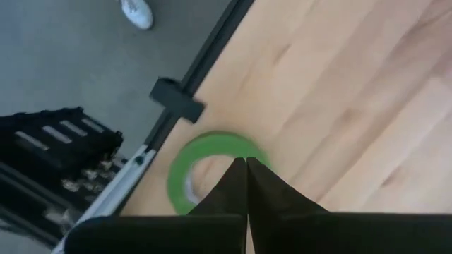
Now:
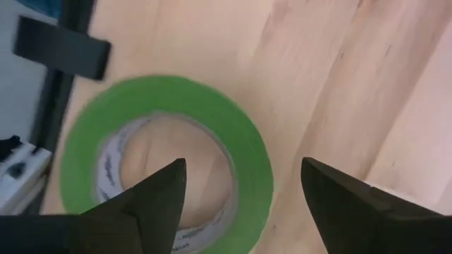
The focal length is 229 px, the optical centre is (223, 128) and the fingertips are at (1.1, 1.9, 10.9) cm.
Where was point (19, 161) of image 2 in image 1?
[139, 155]
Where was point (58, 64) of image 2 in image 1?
[172, 109]
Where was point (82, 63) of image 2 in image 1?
[187, 113]
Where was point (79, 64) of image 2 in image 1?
[186, 113]
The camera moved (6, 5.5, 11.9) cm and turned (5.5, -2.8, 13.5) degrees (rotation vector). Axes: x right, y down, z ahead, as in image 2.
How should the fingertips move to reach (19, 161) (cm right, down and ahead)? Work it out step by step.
Same point in image 1: (139, 155)
Lens distortion: small
Corrected for the turn = (139, 155) rotated by (-5.5, 2.8, -13.5) degrees = (161, 195)
Shift in x = 161 - 19 = 142 px
Pixels from centre = 161 - 223 = -62 px
Depth = (focal length · move right - pixels from centre · move ahead) / shift = (229 · 6 - (-62) · 11.9) / 142 = (1374 - (-737.8)) / 142 = 2111.8 / 142 = 14.9 cm
Right of the camera ≈ -13.5 cm
Down from the camera ≈ 2.2 cm
Offset = (right, down, depth) - fingertips = (-13.5, 2.2, 14.9) - (1.1, 1.9, 10.9) = (-14.6, 0.3, 4.0) cm
If I closed now, would that point be between the fingertips? no
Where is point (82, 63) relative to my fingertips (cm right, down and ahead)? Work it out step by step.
Same point in image 1: (187, 113)
Lens distortion: small
Corrected for the turn = (187, 113) rotated by (-5.5, 2.8, -13.5) degrees = (198, 142)
Shift in x = 198 - 82 = 116 px
Pixels from centre = 198 - 223 = -25 px
Depth = (focal length · move right - pixels from centre · move ahead) / shift = (229 · 6 - (-25) · 11.9) / 116 = (1374 - (-297.5)) / 116 = 1671.5 / 116 = 14.4 cm
Right of the camera = (x - centre x) · depth / focal length = (82 - 223) · 14.4 / 229 = -8.9 cm
Down from the camera = (y - centre y) · depth / focal length = (63 - 128) · 14.4 / 229 = -4.1 cm
Offset = (right, down, depth) - fingertips = (-8.9, -4.1, 14.4) - (1.1, 1.9, 10.9) = (-10.0, -6.0, 3.5) cm
If I closed now, would that point be between the fingertips? no
